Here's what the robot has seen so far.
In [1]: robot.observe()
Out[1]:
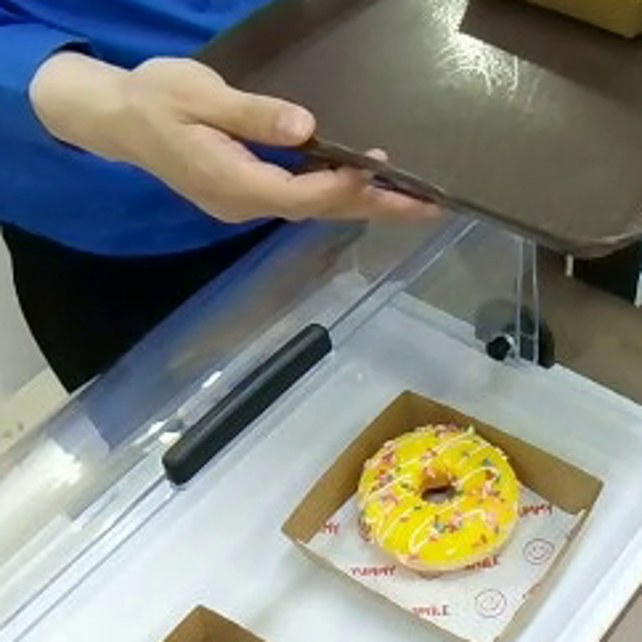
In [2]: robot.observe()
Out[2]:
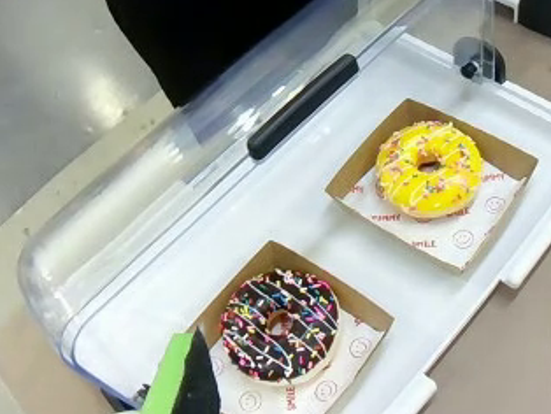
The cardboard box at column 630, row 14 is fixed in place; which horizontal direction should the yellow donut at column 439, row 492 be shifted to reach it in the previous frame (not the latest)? right
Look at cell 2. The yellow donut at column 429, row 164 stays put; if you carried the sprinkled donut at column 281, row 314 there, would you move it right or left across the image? right
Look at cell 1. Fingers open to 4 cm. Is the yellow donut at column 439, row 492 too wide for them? Yes
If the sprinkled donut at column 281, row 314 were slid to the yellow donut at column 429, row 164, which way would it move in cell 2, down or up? up
